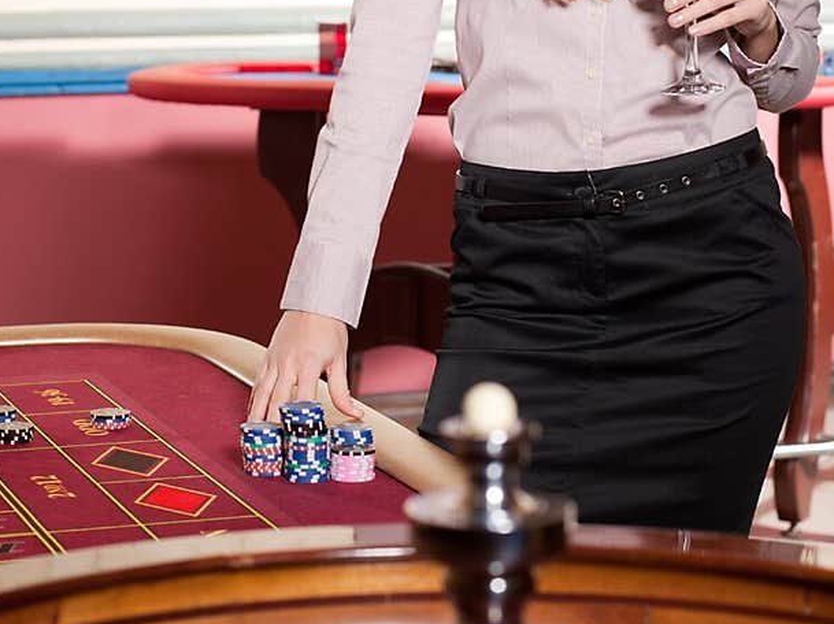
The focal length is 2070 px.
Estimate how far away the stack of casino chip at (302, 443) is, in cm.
137.1
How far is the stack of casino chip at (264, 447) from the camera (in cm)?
139.8
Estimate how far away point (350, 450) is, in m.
1.357
